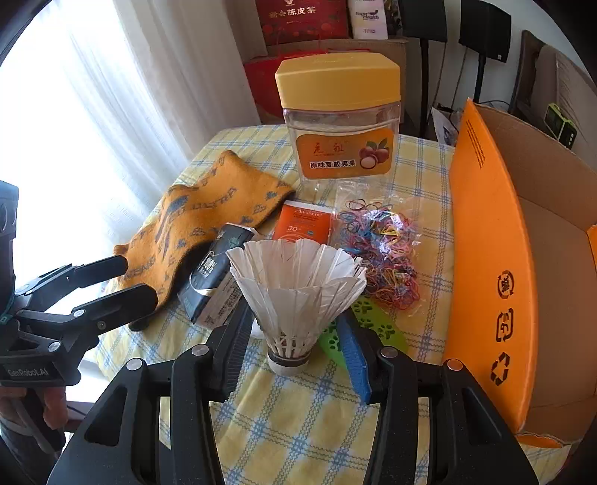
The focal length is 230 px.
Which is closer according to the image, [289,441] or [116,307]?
[116,307]

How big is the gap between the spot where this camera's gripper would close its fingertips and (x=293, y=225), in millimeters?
73

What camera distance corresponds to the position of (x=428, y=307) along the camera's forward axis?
0.466 ft

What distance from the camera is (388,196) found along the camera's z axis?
20.1 centimetres

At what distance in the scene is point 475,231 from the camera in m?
0.117

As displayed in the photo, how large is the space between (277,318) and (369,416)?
9.6cm

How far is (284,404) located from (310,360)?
36 mm

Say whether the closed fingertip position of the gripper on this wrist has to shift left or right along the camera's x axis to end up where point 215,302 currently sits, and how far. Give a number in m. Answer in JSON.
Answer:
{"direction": "left", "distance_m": 0.050}

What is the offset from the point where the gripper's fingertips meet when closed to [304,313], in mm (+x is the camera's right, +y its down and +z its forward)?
(4, -10, -38)

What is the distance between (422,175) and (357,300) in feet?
0.541

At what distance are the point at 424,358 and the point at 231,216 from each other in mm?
202

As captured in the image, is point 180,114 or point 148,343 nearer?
point 148,343

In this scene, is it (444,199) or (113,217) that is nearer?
(444,199)

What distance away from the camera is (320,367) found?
137mm

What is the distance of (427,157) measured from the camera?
220 mm

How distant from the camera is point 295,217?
7.31 inches

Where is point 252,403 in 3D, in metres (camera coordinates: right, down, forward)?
(-0.027, 0.105, 0.129)

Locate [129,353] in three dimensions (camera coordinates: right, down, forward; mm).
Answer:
(-158, 102, 164)

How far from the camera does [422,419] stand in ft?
0.326

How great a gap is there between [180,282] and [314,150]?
152 mm

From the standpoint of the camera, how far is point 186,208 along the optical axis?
0.207 metres

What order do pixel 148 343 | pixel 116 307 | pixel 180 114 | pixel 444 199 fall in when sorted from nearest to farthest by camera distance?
pixel 116 307 → pixel 148 343 → pixel 444 199 → pixel 180 114

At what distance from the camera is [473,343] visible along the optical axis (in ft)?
0.276

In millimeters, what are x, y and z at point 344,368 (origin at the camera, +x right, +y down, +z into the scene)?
(34, 79, 134)

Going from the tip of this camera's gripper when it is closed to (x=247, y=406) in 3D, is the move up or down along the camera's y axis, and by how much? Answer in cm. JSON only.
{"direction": "down", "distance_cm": 7.1}

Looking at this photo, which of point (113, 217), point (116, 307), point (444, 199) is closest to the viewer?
point (116, 307)

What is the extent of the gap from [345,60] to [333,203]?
128 mm
